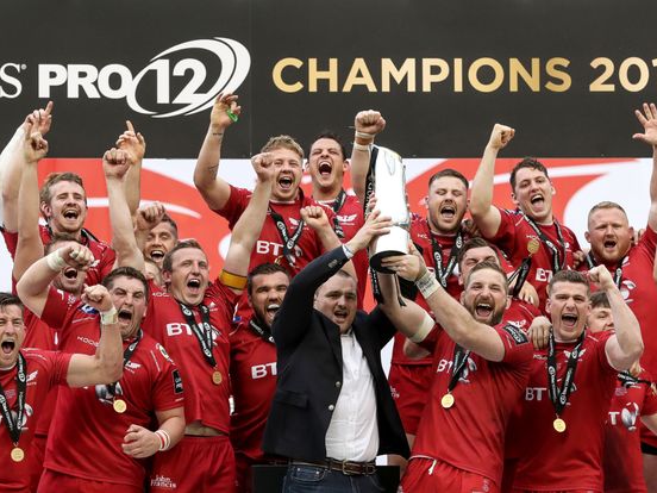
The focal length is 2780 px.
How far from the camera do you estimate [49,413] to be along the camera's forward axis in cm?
1452

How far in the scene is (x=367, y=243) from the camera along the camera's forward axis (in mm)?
12313

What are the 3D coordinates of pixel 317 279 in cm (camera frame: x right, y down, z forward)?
(-5, 14, 1223)

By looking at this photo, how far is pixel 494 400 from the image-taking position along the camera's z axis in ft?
41.9

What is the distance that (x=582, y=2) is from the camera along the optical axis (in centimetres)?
1972

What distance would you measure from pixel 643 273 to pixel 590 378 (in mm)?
2678

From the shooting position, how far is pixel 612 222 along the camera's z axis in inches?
615

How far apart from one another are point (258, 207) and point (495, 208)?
1.46 metres

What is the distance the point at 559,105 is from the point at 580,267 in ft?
12.9

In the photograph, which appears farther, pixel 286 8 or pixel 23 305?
pixel 286 8

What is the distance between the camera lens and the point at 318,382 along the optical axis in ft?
40.9

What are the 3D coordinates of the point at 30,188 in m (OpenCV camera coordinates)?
(-1.55, -0.30, 14.47)

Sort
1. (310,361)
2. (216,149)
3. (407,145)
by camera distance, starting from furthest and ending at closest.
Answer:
1. (407,145)
2. (216,149)
3. (310,361)

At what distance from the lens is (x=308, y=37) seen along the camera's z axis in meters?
19.5

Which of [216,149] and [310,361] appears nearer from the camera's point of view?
[310,361]

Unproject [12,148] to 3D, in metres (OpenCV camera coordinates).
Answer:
(-1.77, -0.55, 15.57)

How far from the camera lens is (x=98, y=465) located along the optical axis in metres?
13.4

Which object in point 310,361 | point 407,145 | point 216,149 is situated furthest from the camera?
point 407,145

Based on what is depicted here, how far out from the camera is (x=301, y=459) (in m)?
12.4

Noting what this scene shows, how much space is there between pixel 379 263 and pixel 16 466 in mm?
2100

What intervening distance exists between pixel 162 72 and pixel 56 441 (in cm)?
640

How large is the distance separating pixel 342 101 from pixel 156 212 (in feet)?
13.3
